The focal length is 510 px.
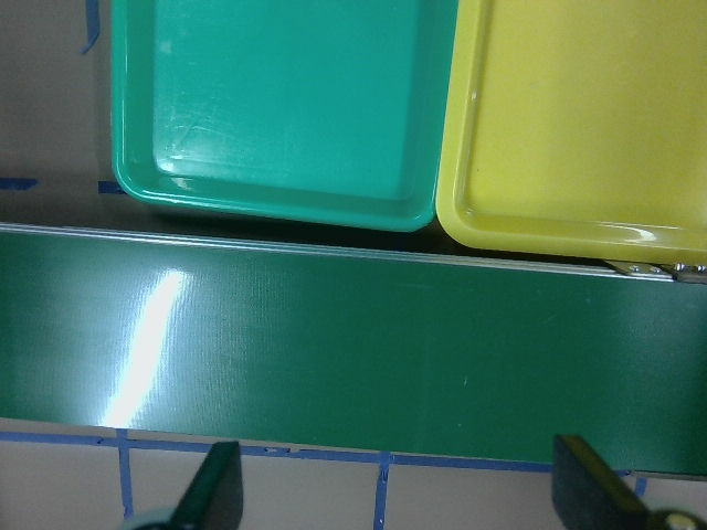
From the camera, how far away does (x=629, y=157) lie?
396mm

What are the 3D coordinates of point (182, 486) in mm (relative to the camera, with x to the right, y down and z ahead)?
(-165, 211, 490)

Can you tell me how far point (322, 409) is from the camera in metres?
0.381

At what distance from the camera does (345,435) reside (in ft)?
1.266

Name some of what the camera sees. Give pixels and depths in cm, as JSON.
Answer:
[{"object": "green tray", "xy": [277, 99], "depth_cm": 39.5}]

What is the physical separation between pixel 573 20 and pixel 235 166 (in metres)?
0.275

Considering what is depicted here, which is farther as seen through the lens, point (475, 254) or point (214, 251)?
point (475, 254)

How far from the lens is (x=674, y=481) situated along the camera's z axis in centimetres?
47.2

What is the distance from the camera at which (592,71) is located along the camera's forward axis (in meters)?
0.381

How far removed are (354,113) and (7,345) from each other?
1.023 ft

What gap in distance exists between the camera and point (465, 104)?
36.7 centimetres

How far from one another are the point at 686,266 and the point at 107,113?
0.448 m

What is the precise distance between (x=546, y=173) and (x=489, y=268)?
0.105 metres

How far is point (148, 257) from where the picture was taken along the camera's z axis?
35.8 centimetres

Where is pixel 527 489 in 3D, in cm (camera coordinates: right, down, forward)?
(16.0, 20.9, 47.7)

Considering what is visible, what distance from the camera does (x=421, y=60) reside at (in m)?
0.384

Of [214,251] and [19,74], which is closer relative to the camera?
[214,251]
